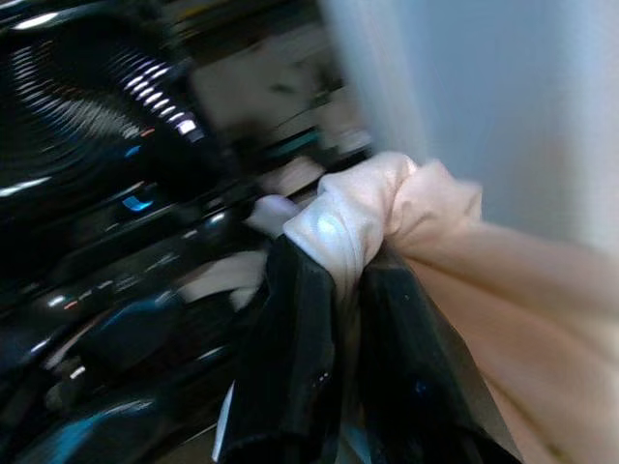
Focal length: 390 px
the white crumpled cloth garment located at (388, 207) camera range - 9 centimeters
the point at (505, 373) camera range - 8 centimeters
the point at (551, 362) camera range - 8 centimeters
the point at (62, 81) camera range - 62 centimeters
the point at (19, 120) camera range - 62 centimeters
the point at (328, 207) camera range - 8 centimeters
